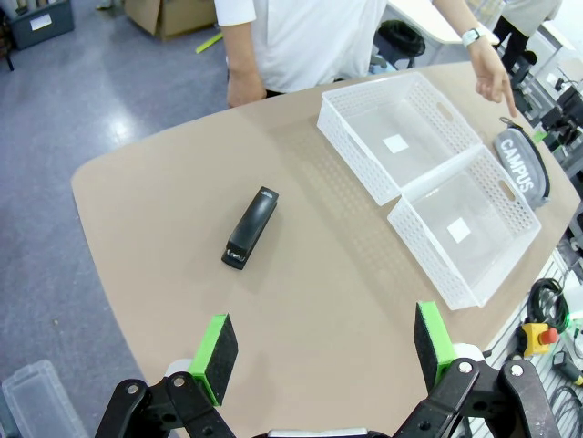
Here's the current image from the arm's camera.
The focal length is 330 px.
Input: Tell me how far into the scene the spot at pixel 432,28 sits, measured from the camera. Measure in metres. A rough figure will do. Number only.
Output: 1.00
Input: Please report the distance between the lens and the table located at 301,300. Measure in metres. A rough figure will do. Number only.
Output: 0.45
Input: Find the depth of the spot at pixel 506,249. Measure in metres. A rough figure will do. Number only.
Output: 0.57
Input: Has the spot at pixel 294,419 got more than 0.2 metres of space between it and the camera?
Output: Yes.
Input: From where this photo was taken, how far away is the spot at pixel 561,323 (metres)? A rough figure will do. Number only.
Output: 0.67
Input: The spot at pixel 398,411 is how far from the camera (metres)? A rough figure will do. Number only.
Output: 0.40
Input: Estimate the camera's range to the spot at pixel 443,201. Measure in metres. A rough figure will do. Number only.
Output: 0.59
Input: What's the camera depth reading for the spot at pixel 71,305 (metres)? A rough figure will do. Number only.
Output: 1.11
